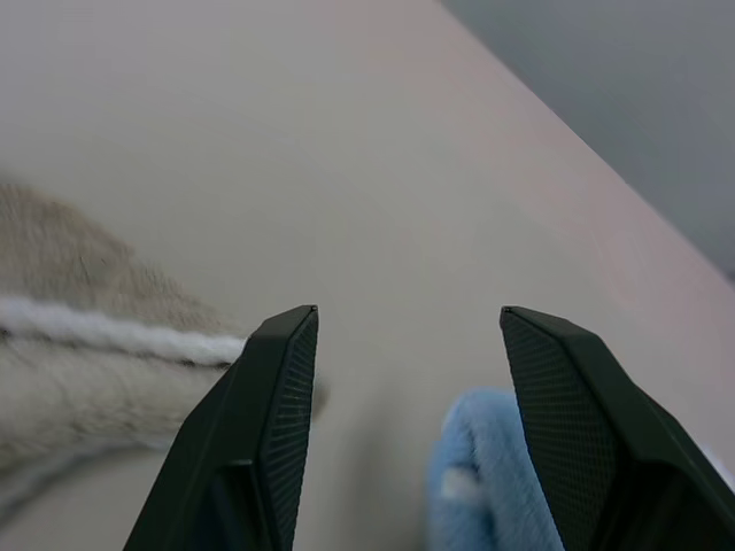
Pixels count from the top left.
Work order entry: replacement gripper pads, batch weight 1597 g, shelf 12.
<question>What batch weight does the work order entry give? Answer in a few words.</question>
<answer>1597 g</answer>
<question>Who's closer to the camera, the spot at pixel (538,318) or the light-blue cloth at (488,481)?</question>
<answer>the spot at pixel (538,318)</answer>
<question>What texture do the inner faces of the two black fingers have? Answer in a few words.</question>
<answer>Fine parallel ridges</answer>
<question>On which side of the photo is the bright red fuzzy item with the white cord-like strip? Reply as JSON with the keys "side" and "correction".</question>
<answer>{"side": "left", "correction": "The fuzzy item is tan, not bright red."}</answer>
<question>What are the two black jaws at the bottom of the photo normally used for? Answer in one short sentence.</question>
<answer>They are used to grip and hold objects.</answer>
